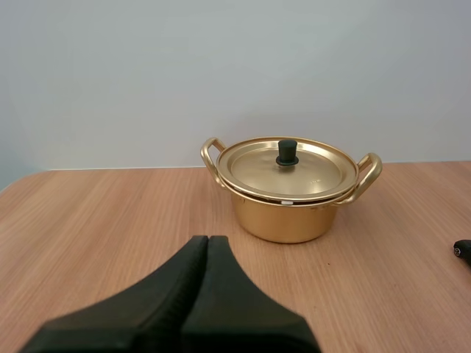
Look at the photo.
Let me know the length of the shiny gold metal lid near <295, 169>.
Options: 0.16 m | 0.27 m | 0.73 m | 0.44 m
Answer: 0.16 m
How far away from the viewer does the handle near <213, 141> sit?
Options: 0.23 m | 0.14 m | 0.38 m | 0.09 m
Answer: 0.38 m
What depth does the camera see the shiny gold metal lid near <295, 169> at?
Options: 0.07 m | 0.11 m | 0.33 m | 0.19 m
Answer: 0.33 m
